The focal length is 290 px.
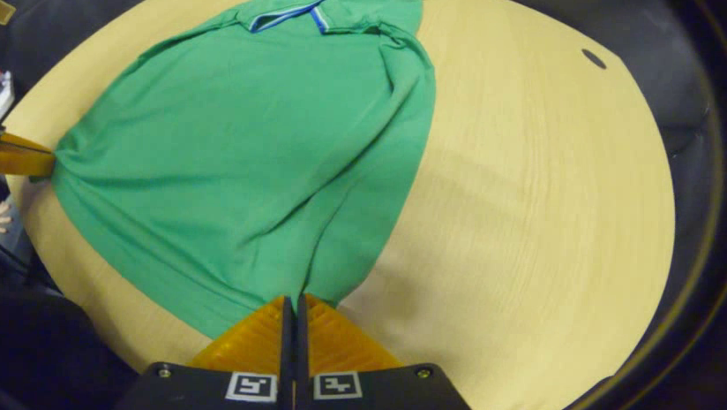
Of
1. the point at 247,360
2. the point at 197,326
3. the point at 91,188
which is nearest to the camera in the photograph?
the point at 247,360

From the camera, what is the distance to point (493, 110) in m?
0.209

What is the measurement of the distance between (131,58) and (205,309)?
37.2cm

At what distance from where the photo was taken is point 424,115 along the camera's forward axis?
0.648 feet

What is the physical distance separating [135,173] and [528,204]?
286 mm

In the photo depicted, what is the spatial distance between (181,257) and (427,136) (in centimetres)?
18.6

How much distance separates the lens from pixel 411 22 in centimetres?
26.5

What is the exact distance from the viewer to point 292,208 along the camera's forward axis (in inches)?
6.24

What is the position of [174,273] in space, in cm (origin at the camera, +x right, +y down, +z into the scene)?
(-11.1, 5.1, 14.0)

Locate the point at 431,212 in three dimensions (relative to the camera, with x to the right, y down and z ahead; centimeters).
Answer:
(4.1, 0.6, 16.6)

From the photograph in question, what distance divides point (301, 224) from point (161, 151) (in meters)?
0.130

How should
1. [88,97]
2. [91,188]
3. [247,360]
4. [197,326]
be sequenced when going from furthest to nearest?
[88,97], [91,188], [197,326], [247,360]

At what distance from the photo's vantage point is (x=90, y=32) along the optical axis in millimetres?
393

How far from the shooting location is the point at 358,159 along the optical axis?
0.177 meters

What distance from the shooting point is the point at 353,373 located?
0.074 meters

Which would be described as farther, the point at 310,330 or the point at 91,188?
the point at 91,188

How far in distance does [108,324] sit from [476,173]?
0.276 m

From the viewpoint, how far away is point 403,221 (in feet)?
0.534

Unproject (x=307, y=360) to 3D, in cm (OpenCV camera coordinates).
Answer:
(-1.6, 6.3, 8.6)

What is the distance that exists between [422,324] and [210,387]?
0.111 metres

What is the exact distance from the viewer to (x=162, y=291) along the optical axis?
5.26 inches

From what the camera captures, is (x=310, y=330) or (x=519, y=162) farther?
(x=519, y=162)
